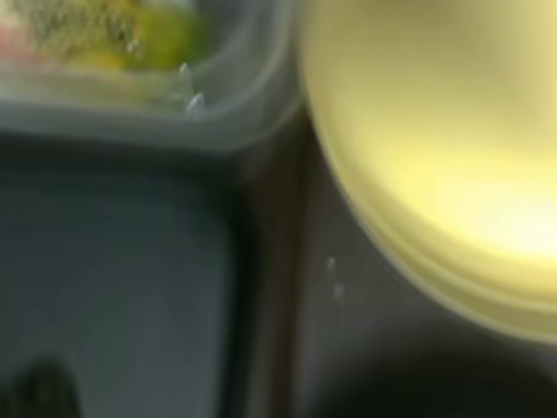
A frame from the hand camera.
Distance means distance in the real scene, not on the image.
So how far is point (x=172, y=267) from point (x=527, y=176)?
12.7 centimeters
Give me the depth of point (x=223, y=241).
22.7 centimeters
I'd like the distance from the camera to point (x=47, y=307).
22.6 centimeters
Tell me how far into the scene point (x=61, y=198) sits, measured from the camera.
22.6 centimeters
How far back from the lens is point (x=172, y=267)?
22.7 centimeters
Looking at this photo, what's the depth of point (x=239, y=120)?
21.7 centimeters
I want to know how far point (x=527, y=176) is from the camera.
22.5 centimeters
